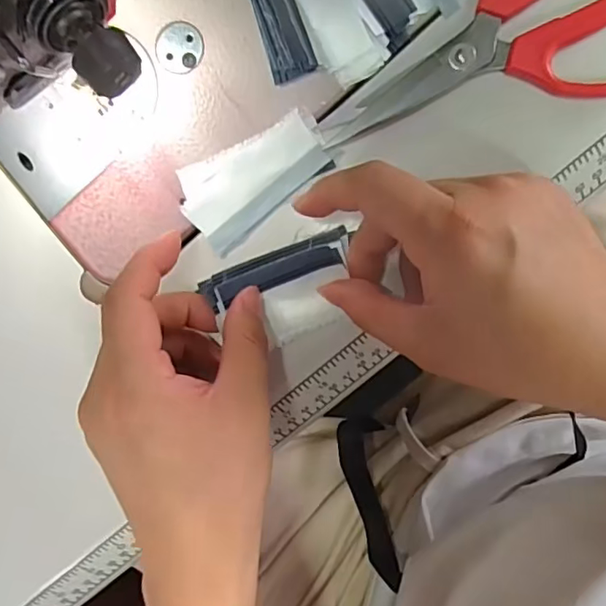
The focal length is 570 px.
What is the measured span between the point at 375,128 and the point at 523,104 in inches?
2.71

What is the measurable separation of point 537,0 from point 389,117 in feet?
0.265

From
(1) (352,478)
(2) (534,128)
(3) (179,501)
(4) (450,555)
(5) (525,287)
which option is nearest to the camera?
(5) (525,287)

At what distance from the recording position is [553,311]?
0.665 feet

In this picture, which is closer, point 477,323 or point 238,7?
point 477,323

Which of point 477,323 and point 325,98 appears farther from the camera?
point 325,98

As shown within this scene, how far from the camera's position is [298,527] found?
0.465 meters

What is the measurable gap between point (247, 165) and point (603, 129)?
0.170 metres

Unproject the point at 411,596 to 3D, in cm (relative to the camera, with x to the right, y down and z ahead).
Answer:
(6.3, 17.1, 33.1)

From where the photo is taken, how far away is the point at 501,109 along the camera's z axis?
268 mm

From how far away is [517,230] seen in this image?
206 millimetres

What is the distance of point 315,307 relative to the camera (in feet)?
0.932

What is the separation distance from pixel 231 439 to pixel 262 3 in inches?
8.07

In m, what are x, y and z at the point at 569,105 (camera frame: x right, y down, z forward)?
(0.123, -0.091, 0.262)

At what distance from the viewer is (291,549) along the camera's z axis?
462 mm

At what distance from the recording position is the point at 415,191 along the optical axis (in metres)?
0.211

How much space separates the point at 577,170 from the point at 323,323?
5.63 inches

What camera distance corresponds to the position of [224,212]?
290 millimetres

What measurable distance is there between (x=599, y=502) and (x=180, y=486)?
0.221 meters

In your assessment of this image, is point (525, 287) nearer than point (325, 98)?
Yes

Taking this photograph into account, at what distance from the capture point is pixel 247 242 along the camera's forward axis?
0.294 metres

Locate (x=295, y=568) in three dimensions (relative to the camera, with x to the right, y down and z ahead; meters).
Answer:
(-0.006, 0.215, 0.460)

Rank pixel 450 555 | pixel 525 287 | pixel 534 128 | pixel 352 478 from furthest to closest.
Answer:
pixel 352 478, pixel 450 555, pixel 534 128, pixel 525 287
